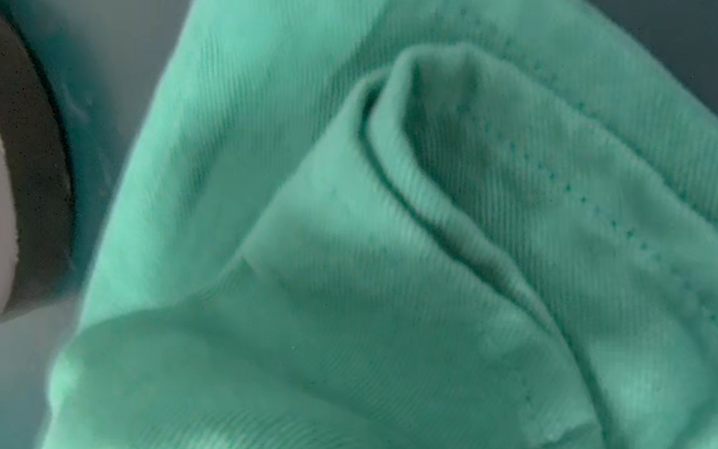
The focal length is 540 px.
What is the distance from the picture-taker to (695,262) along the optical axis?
96 millimetres

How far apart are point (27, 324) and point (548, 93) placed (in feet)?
0.73

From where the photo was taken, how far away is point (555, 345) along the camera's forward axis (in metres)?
0.11

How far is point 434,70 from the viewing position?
0.11m

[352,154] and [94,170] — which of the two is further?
[94,170]

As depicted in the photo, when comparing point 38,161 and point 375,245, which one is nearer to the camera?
point 375,245

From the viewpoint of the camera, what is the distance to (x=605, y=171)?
0.10m

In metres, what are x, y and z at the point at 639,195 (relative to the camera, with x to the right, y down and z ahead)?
(0.053, -0.005, 0.099)

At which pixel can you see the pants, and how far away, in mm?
(455,281), 110 mm

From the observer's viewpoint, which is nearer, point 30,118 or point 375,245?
point 375,245

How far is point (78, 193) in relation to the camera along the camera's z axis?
19.5 centimetres

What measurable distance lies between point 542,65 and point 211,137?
86 millimetres

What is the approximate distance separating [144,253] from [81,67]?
6.2 cm

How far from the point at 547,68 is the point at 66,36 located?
6.07 inches

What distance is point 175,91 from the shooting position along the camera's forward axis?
0.486 feet

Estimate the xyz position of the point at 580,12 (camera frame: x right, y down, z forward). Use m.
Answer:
(0.042, -0.037, 0.100)

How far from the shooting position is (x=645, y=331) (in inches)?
3.95

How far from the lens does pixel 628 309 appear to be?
0.333 ft
